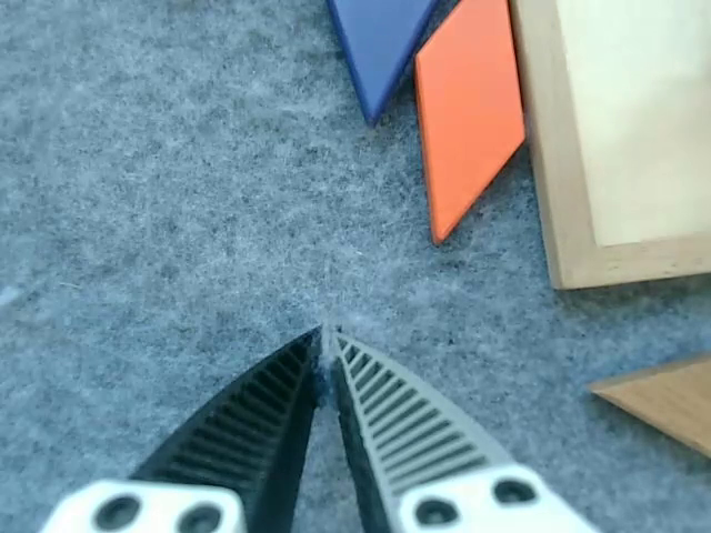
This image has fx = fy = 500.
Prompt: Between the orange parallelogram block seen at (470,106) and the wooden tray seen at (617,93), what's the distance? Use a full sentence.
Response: The distance from the orange parallelogram block seen at (470,106) to the wooden tray seen at (617,93) is 3.9 centimetres.

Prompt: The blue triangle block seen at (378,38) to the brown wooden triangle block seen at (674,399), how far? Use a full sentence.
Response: The estimated distance from the brown wooden triangle block seen at (674,399) to the blue triangle block seen at (378,38) is 11.1 centimetres.

